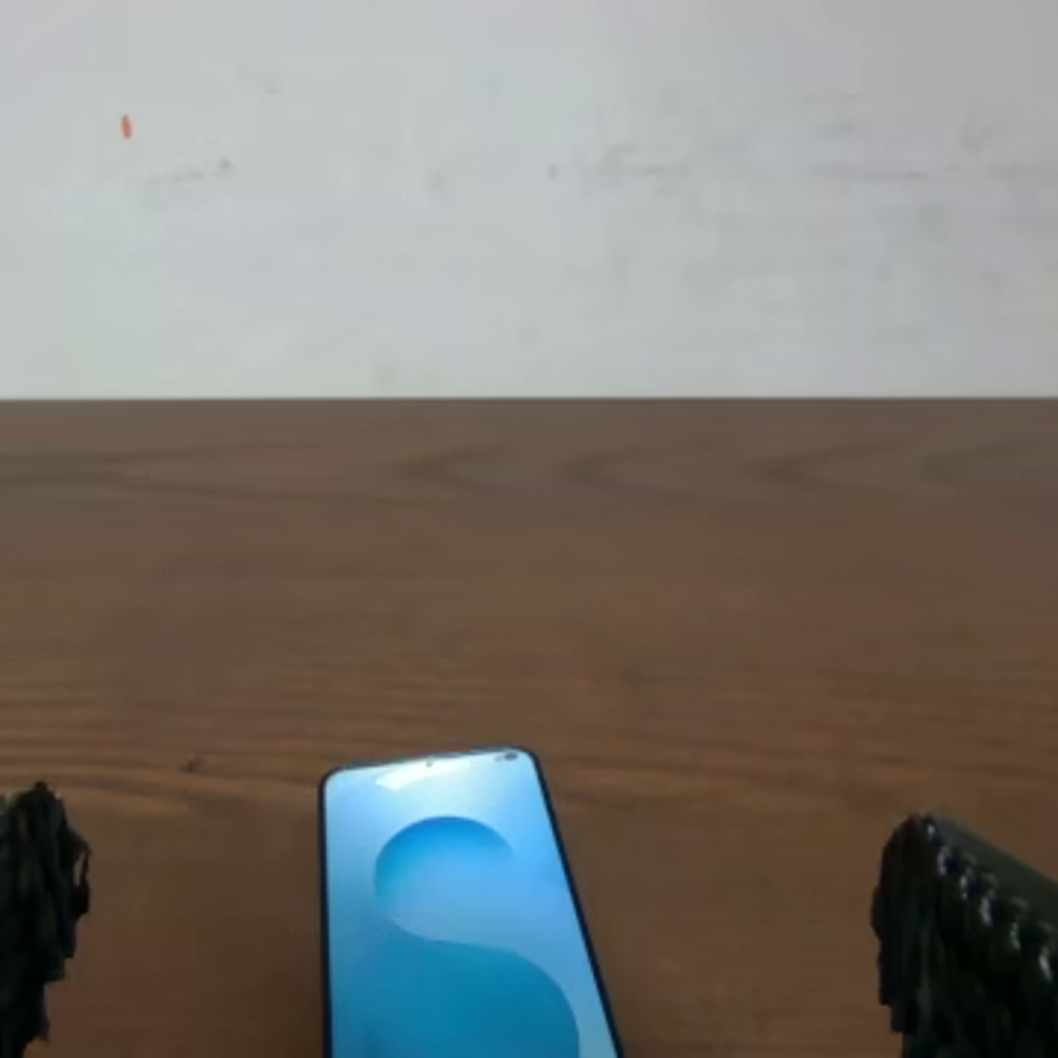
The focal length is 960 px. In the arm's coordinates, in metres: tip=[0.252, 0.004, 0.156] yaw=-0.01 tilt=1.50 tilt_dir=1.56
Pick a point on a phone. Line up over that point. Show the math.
Phone: pixel (459, 953)
Going straight down, the gripper lands: below the image
Error right in the image ≈ -0.004 m
Error up in the image ≈ 0.103 m
Image right, in the arm's axes = (cos(yaw), sin(yaw)) = (cos(-0.01), sin(-0.01)) = (1.000, -0.010)
Image up, in the arm's axes = (-sin(yaw), cos(yaw)) = (0.010, 1.000)
Move = error right × image right + error up × image up = -0.004 × (1.000, -0.010) + 0.103 × (0.010, 1.000) = (-0.003, 0.103) m
New position = tip + move = (0.252, 0.004) + (-0.003, 0.103) = (0.249, 0.107) m
Length of the move = √((-0.003)² + 0.103²) = 0.103 m
Lined up already (within 0.02 m)? 0.103 ≥ 0.02, so no
